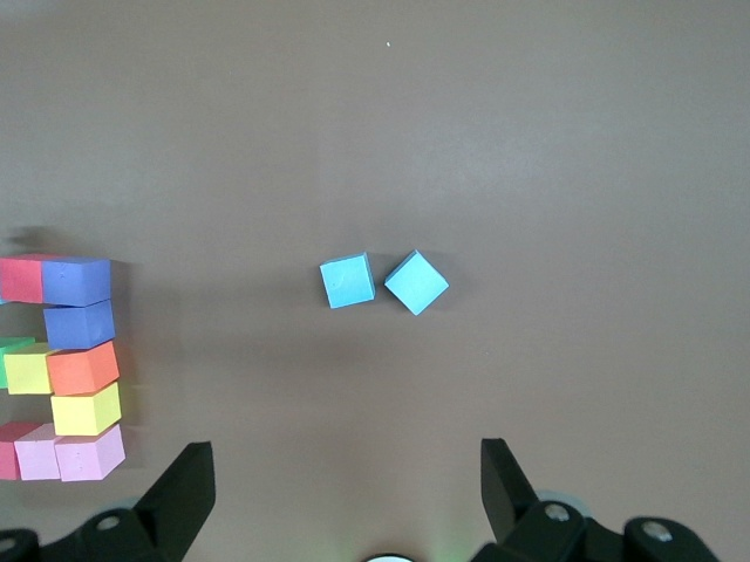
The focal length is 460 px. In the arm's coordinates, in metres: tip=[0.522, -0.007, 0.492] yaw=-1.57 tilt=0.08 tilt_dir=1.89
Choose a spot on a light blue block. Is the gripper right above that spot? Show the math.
Light blue block: at (415, 281)
Going straight down, the gripper lands at: (393, 280)
Error right in the picture ≈ 0.029 m
Error up in the picture ≈ -0.001 m
Picture right, in the arm's axes = (cos(yaw), sin(yaw)) = (cos(-1.57), sin(-1.57)) = (0.001, -1.000)
Picture up, in the arm's axes = (-sin(yaw), cos(yaw)) = (1.000, 0.001)
Move = error right × picture right + error up × picture up = 0.029 × (0.001, -1.000) + (-0.001) × (1.000, 0.001) = (-0.001, -0.029) m
Goal = tip + move = (0.522, -0.007) + (-0.001, -0.029) = (0.521, -0.036) m
Distance to move = √((-0.001)² + (-0.029)²) = 0.029 m
Lined up (within 0.02 m)? 0.029 ≥ 0.02, so no
